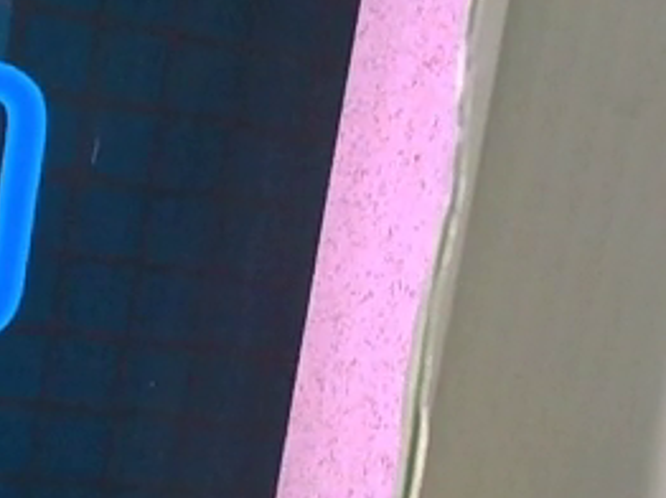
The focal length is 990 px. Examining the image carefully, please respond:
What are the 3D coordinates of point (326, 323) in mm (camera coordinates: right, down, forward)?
(-3, 37, 484)

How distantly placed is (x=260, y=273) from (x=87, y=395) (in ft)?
0.341

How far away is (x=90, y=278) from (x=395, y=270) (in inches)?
6.45

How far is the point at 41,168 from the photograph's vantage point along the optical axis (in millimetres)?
473

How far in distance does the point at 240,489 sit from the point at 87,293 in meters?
0.130

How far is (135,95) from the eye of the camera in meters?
0.480

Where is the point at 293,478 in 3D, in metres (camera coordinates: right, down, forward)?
(-0.019, 0.116, 0.499)

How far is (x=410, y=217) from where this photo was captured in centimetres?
39.8

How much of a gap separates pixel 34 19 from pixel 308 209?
0.159 m

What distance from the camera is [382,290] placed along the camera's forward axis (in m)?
0.418

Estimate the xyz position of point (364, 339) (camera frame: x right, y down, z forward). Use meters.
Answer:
(0.014, 0.039, 0.430)

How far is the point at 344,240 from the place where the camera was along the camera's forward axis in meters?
0.476

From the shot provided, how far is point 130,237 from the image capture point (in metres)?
0.488

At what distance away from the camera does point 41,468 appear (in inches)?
19.32

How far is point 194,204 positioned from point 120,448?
0.419 ft

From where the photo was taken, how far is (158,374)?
0.500m

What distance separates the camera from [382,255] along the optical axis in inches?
16.70
